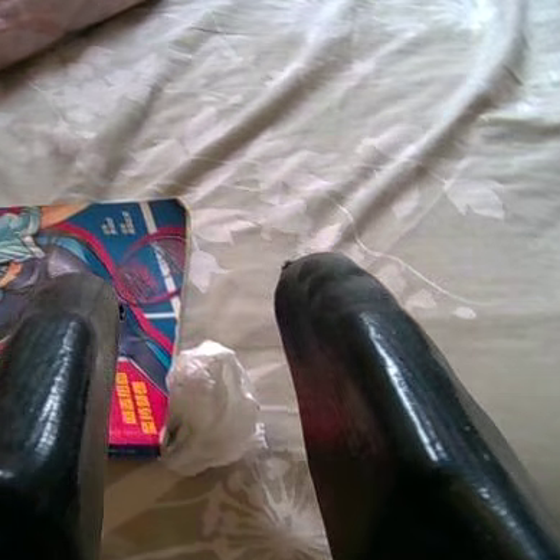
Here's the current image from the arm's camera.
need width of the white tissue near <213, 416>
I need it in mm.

40 mm

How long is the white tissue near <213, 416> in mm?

57 mm

